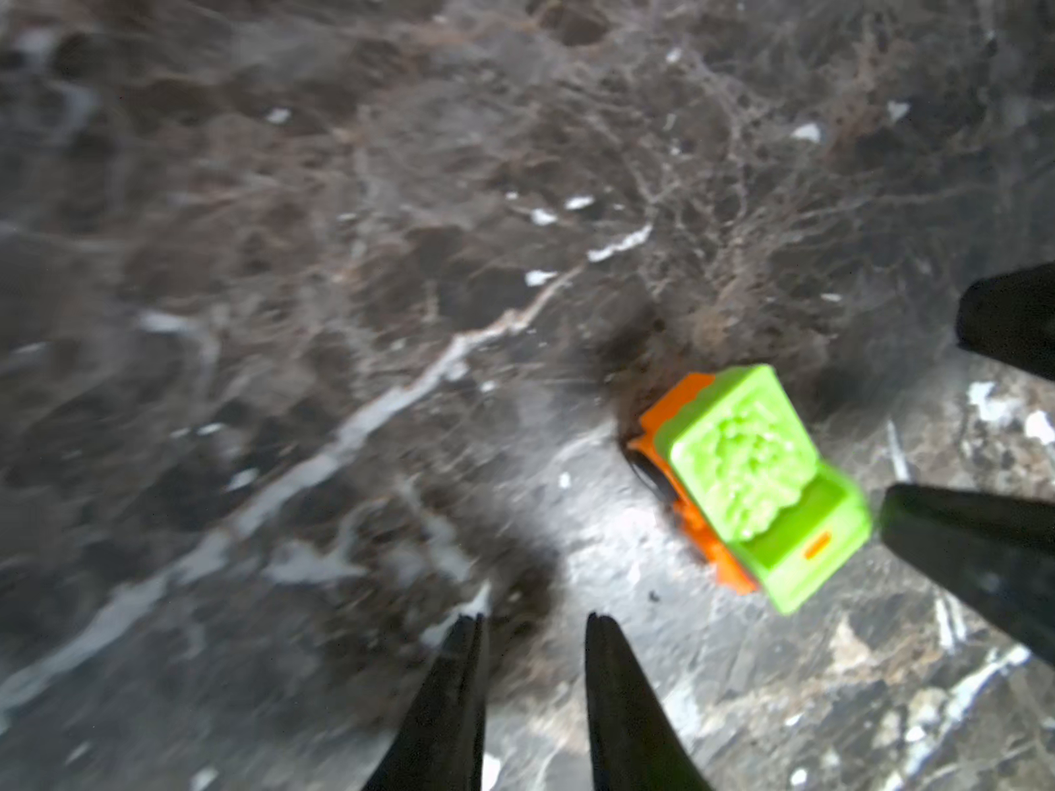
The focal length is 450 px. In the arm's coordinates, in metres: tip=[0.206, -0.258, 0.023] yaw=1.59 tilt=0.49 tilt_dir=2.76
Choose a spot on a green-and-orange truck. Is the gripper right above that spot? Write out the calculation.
Green-and-orange truck: at (756, 478)
Spot straight below the gripper: (525, 605)
Gap right in the image ≈ 0.040 m
Gap up in the image ≈ 0.034 m
Image right, in the arm's axes = (cos(yaw), sin(yaw)) = (cos(1.59), sin(1.59)) = (-0.019, 1.000)
Image up, in the arm's axes = (-sin(yaw), cos(yaw)) = (-1.000, -0.019)
Move = gap right * image right + gap up * image up = 0.040 * (-0.019, 1.000) + 0.034 * (-1.000, -0.019) = (-0.035, 0.039) m
New position = tip + move = (0.206, -0.258) + (-0.035, 0.039) = (0.171, -0.219) m
Length of the move = sqrt((-0.035)^2 + 0.039^2) = 0.052 m
Lined up (within 0.02 m)? 0.052 >= 0.02, so no
